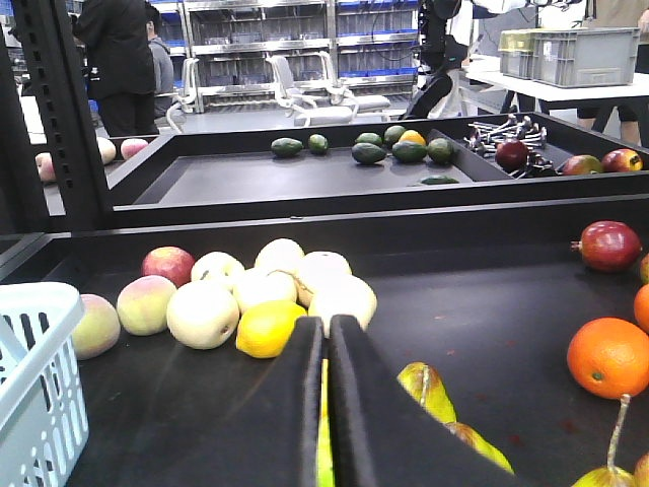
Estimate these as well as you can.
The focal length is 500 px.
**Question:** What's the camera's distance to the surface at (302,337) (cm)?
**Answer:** About 10.4 cm.

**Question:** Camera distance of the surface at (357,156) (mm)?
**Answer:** 1381 mm, roughly.

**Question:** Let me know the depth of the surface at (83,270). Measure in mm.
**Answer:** About 833 mm from the camera.

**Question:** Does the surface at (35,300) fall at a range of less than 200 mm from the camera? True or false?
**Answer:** false

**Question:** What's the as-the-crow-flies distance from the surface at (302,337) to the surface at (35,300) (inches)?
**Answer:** Around 17.5 in.

